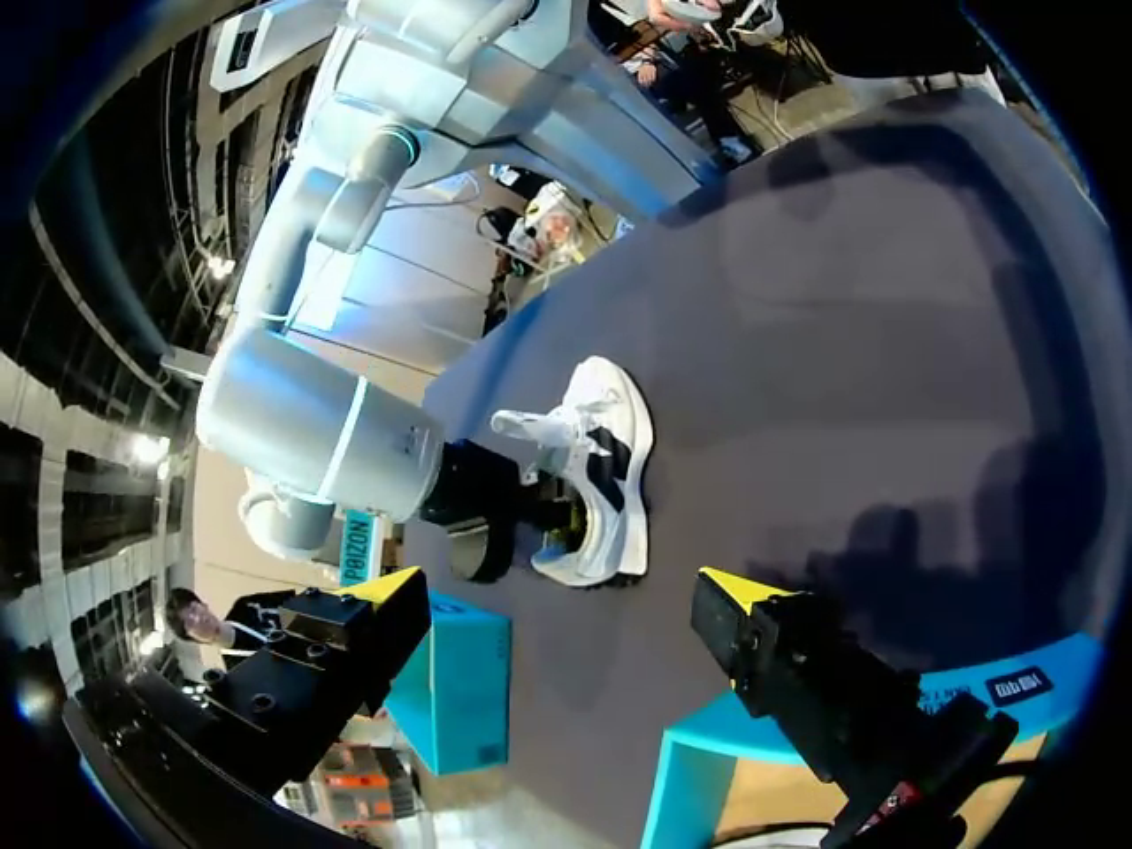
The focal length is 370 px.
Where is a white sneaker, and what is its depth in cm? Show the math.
Position in the image: (598, 428)
Edges: (564, 397), (616, 573)
Size in pixels = sqrt((616 - 564)^2 + (573 - 397)^2) = 184 px
Physical size ≈ 20.8 cm
Distance = focal length * physical size / size in pixels = 370 * 20.8 / 184 = 41.8 cm
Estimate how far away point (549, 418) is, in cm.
39.2
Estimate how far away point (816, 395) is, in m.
0.295
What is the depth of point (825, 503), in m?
0.268
